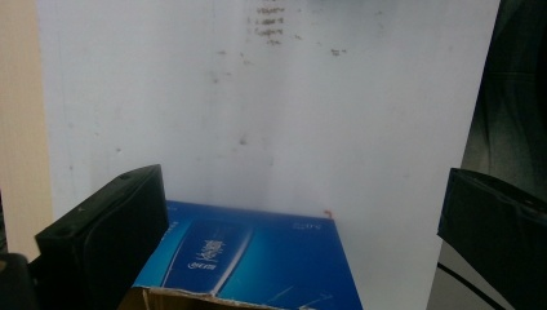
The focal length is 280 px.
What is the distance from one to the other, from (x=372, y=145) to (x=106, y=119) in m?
0.318

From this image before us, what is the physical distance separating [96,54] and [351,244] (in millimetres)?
381

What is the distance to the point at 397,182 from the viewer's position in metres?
0.334

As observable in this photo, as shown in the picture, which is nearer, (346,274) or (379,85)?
(346,274)

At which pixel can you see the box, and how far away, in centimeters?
[257,265], 23.4 centimeters

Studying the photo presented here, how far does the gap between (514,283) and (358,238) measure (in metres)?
0.295

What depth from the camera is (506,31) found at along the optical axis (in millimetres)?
417

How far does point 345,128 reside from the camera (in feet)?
1.061

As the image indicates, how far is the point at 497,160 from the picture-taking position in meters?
0.432

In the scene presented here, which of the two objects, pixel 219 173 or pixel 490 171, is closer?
pixel 219 173

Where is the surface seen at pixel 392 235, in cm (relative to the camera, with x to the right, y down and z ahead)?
(14.8, 10.0, 34.8)

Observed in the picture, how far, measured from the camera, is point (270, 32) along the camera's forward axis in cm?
30.7

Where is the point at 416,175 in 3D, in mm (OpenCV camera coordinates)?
(168, 23, 331)

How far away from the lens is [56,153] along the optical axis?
0.348 meters

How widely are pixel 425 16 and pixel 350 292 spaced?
0.285m

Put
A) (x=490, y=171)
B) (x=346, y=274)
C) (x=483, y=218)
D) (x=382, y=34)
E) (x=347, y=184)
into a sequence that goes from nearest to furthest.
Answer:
(x=483, y=218)
(x=346, y=274)
(x=382, y=34)
(x=347, y=184)
(x=490, y=171)

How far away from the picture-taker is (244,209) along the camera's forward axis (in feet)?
1.139

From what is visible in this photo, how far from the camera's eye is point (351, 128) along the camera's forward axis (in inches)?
12.72
